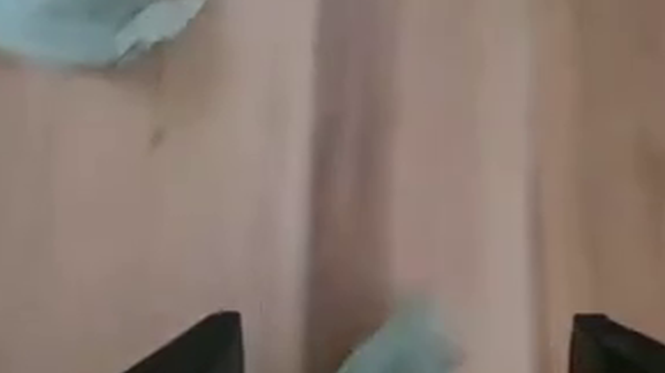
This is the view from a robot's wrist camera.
Any idea how far pixel (663, 272) is from pixel (650, 136)? In cm, please.

2.8 cm

Guess how far pixel (429, 67) is from the lens. In cm, please.

15.4 cm

Estimate the camera's range to pixel (511, 245). In cm, please.

14.3 cm

Along the viewing direction, how far away is pixel (650, 136)? In cm, please.

14.9 cm

